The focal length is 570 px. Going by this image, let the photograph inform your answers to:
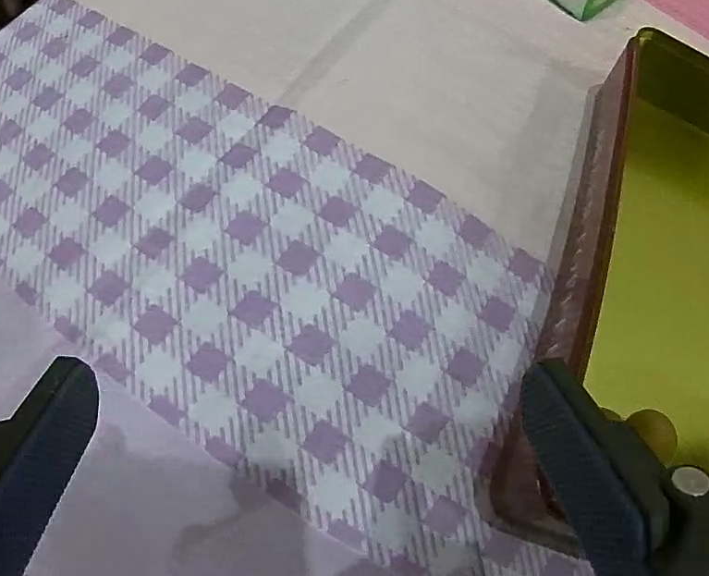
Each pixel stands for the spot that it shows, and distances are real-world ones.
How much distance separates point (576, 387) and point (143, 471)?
0.494 feet

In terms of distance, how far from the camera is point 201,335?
8.19 inches

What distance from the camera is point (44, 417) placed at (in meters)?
0.086

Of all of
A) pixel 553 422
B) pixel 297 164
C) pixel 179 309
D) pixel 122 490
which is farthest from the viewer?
pixel 297 164

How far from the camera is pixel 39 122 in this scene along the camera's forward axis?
23.6cm

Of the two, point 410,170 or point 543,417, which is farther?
point 410,170

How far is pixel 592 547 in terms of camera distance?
0.081m

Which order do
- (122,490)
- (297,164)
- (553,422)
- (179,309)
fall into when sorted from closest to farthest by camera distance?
1. (553,422)
2. (122,490)
3. (179,309)
4. (297,164)

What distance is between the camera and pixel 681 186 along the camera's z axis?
0.262m

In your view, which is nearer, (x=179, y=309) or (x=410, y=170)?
(x=179, y=309)

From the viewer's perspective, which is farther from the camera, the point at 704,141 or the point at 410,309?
the point at 704,141

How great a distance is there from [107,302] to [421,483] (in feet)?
0.445

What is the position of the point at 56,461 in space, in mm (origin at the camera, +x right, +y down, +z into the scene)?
(-51, 32, 88)

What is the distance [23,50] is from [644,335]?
0.341 meters

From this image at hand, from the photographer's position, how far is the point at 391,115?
0.258 meters

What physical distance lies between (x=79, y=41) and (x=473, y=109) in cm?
21.0

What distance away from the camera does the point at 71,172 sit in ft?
0.747

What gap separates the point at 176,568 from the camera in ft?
0.574

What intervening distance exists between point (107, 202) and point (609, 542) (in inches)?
8.64

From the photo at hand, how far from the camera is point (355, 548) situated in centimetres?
18.6

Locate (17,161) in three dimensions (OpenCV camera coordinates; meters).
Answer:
(-0.156, -0.055, 0.227)

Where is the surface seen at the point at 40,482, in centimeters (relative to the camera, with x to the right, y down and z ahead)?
(-5.1, 3.4, 8.1)

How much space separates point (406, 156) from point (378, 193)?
0.024 metres
